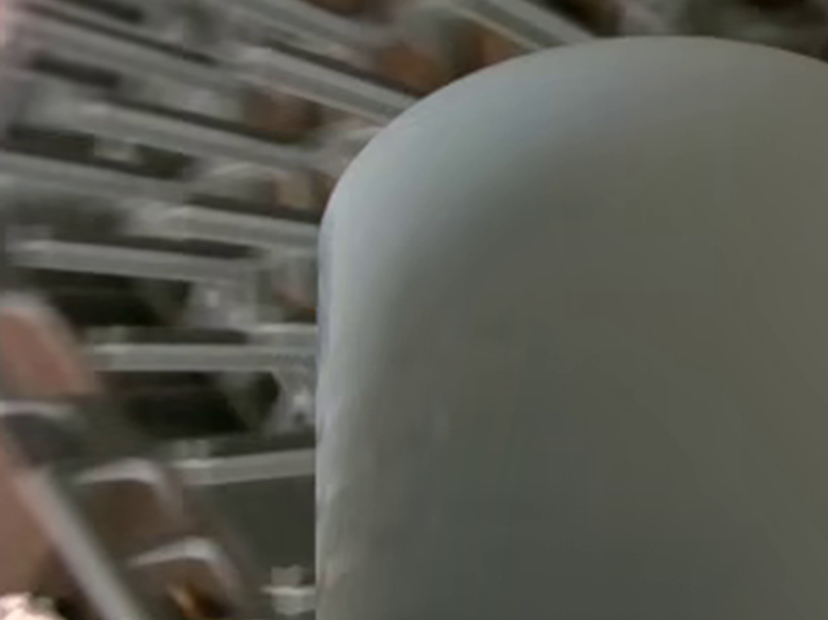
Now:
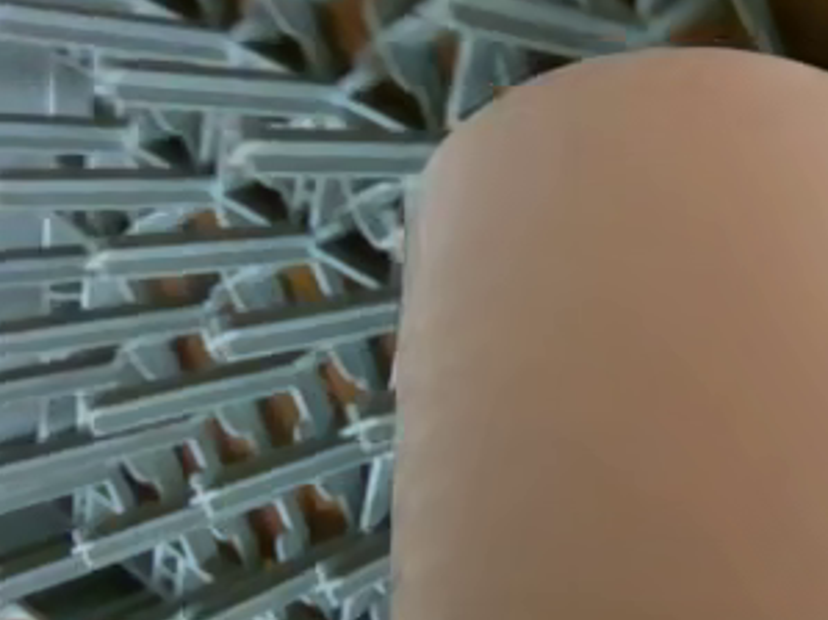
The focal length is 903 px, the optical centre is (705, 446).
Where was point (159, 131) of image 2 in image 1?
out of view
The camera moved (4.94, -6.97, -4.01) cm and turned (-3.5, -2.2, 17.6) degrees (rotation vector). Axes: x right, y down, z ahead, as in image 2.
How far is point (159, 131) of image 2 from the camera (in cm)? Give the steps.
Same point in image 1: out of view, so can't triangulate
Estimated depth ≈ 34.4 cm
